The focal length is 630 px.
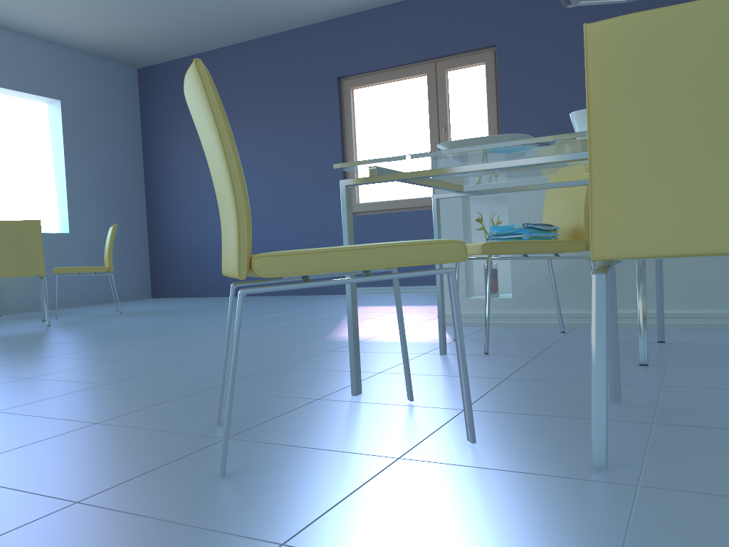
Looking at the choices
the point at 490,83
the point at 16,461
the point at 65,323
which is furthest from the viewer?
the point at 490,83

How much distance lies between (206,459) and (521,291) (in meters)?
1.96

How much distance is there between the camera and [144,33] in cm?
583

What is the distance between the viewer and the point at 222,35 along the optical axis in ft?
19.6

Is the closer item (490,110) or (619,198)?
(619,198)

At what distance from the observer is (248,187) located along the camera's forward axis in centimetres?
625

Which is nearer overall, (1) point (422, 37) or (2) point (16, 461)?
(2) point (16, 461)

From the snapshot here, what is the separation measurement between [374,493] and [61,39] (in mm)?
6197

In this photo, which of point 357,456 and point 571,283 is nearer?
point 357,456

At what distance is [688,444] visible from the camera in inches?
43.6

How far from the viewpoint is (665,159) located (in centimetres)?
96

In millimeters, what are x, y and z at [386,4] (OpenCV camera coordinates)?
(193, -2318, 5446)

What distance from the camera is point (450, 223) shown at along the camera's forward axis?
2.97 meters

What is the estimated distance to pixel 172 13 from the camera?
17.7ft

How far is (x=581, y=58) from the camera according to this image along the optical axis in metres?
4.74

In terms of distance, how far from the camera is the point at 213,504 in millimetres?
944

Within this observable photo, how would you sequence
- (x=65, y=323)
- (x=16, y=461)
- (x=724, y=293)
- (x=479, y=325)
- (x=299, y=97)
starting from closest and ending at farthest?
1. (x=16, y=461)
2. (x=724, y=293)
3. (x=479, y=325)
4. (x=65, y=323)
5. (x=299, y=97)

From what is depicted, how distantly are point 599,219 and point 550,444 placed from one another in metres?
0.42

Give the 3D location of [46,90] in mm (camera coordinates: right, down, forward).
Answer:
(-2967, -1711, 5893)

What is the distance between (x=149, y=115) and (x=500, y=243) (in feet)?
18.6

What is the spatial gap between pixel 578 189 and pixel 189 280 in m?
5.13

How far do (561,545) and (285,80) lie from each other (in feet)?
18.8

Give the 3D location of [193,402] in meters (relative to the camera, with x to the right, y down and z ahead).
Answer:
(-0.45, 0.34, 1.65)
